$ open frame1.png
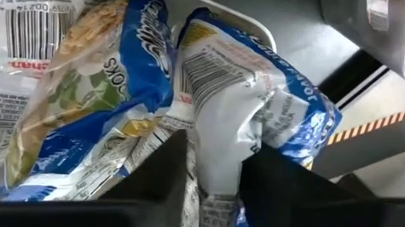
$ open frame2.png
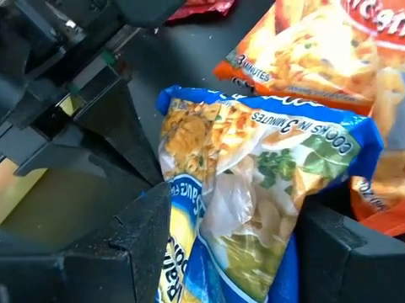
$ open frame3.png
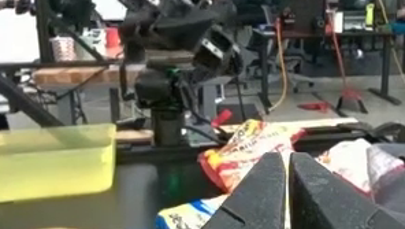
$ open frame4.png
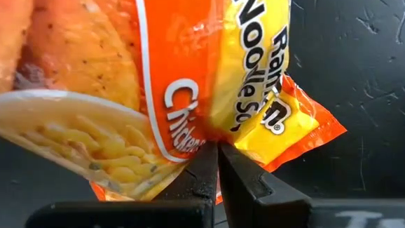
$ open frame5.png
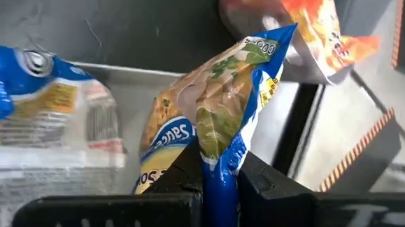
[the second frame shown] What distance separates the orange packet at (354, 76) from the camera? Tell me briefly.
Approximately 102 mm.
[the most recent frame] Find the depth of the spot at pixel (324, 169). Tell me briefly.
Depth: 369 mm.
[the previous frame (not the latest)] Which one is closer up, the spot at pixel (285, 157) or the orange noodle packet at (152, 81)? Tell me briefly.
It looks like the orange noodle packet at (152, 81) is nearer.
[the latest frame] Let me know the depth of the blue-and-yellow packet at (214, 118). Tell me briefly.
The camera is 82 mm from the blue-and-yellow packet at (214, 118).
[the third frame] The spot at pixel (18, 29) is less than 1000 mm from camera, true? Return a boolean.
false
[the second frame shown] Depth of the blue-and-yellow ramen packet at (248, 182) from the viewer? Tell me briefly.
The depth is 89 mm.
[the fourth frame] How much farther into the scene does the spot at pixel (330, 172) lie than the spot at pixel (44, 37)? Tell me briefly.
Around 62 mm deeper.
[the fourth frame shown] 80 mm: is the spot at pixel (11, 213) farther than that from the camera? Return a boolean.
true
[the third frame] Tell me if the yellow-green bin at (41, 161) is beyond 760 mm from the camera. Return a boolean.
false
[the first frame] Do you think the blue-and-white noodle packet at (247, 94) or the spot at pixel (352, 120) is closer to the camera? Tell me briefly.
It's the blue-and-white noodle packet at (247, 94).
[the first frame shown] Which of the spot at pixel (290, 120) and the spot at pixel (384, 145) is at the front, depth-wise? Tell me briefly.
I'd say the spot at pixel (290, 120).
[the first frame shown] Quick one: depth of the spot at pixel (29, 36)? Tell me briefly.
About 93 mm from the camera.
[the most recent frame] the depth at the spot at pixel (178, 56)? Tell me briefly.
That's 225 mm.
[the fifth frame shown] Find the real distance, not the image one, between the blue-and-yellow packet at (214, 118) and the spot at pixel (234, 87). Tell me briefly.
They're about 14 mm apart.
